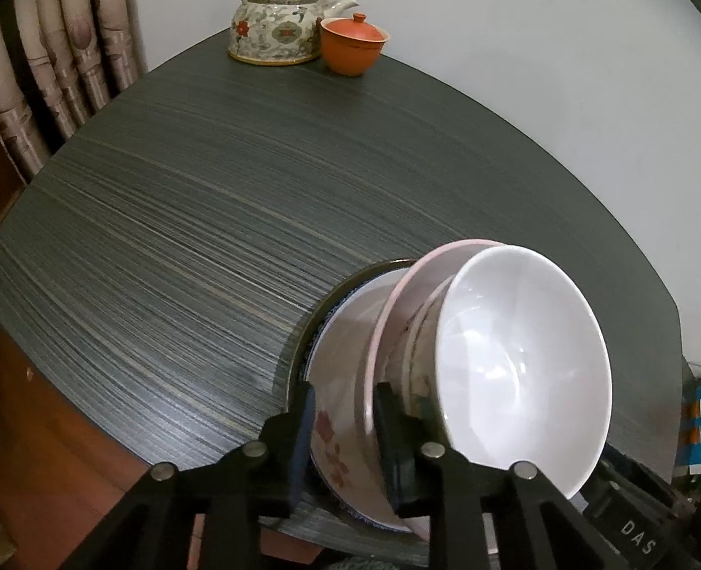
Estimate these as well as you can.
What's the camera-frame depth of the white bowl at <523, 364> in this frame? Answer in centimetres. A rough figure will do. approx. 14 cm
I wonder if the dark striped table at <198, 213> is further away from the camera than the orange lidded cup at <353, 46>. no
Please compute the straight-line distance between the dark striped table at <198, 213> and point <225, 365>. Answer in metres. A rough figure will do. approx. 0.12 m
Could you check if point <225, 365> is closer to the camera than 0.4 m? yes
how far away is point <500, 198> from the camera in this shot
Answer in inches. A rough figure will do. approx. 12 in
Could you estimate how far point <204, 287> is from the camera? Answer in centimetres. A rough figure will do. approx. 20 cm
